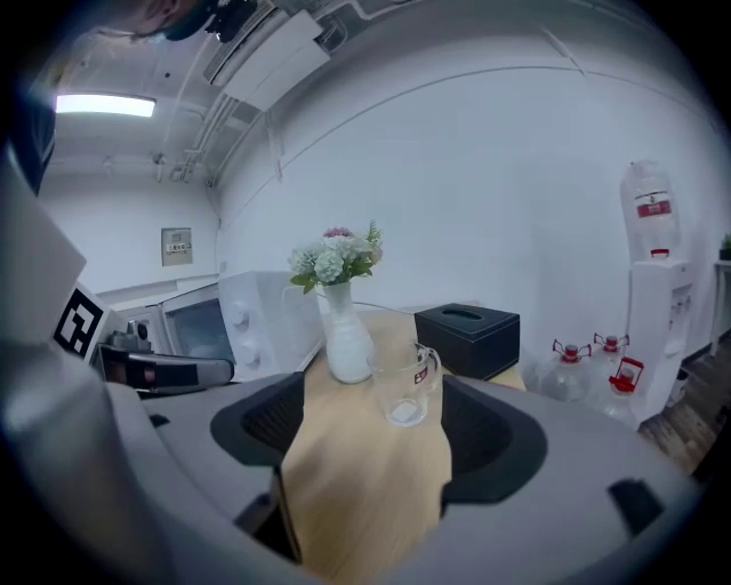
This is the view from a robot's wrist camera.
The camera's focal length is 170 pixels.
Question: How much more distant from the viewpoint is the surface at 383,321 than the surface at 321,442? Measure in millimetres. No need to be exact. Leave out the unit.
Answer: 562

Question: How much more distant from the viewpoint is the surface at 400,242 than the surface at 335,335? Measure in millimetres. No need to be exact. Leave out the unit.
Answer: 622

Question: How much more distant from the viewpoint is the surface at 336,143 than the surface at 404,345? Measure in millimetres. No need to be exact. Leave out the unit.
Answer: 594

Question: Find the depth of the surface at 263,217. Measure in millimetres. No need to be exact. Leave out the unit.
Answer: 1564

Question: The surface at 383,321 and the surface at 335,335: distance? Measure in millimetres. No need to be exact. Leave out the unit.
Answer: 448

